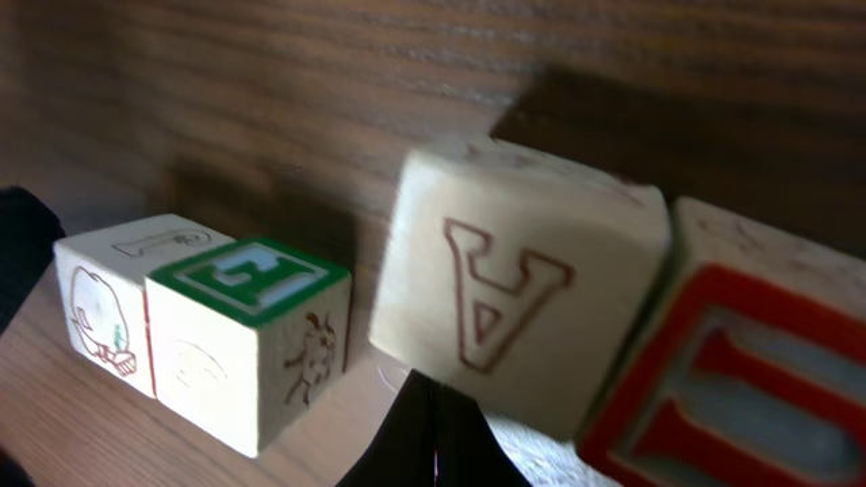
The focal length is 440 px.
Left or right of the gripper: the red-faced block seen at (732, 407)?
Should be right.

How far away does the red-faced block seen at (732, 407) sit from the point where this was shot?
Approximately 4.4 centimetres.

